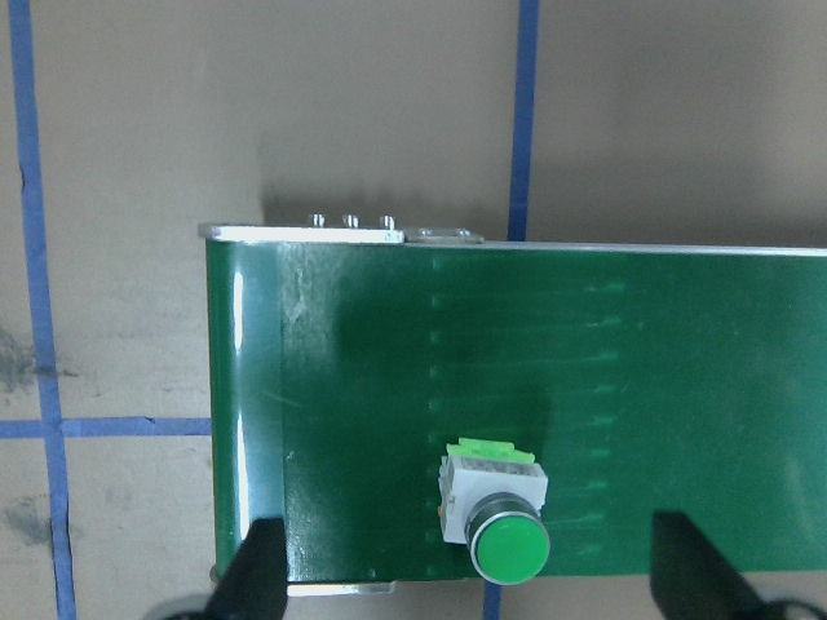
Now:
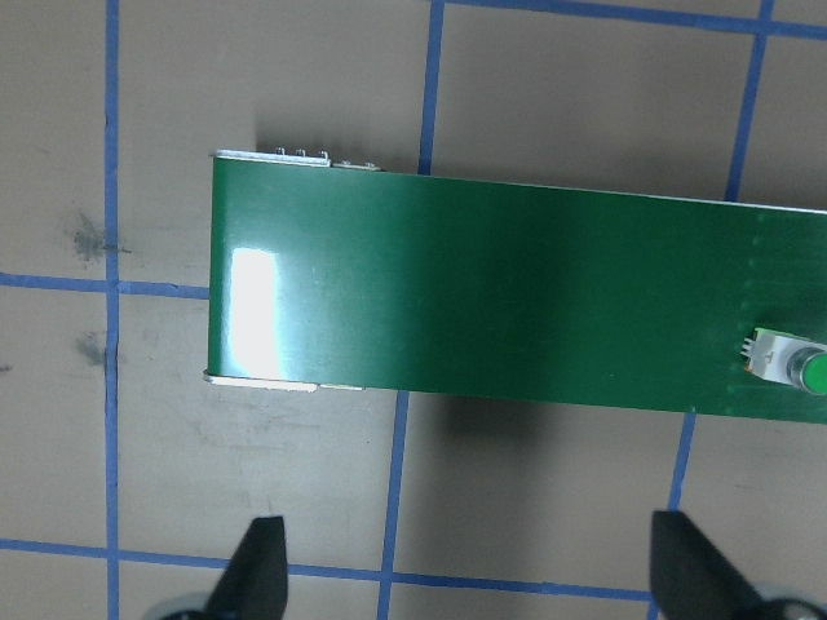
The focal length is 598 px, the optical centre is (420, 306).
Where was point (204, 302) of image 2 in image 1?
[197, 442]
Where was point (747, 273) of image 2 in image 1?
out of view
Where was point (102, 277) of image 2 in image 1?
[36, 415]
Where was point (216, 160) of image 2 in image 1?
[212, 243]
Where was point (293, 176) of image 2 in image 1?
[342, 260]
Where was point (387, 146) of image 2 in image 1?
[459, 191]
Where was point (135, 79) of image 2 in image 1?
[63, 112]
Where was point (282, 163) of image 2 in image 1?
[323, 242]
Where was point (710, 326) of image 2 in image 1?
out of view
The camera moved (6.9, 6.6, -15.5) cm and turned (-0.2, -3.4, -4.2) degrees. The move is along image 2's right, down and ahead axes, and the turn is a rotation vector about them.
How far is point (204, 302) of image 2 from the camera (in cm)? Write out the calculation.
Match in image 1: (197, 442)
Lens distortion: small
Without the rotation = (197, 442) rotated by (0.2, 3.4, 4.2) degrees = (228, 422)
Disparity in y = 422 - 302 = 120 px
Pixels from centre = 422 - 306 = 116 px
Depth = (focal length · move down - pixels from centre · move ahead) / disparity = (598 · 6.6 - 116 · (-15.5)) / 120 = (3946.8 - (-1798)) / 120 = 5744.8 / 120 = 47.9 cm
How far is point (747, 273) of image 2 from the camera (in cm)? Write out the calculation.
Match in image 1: out of view, so can't triangulate
Depth ≈ 41.2 cm
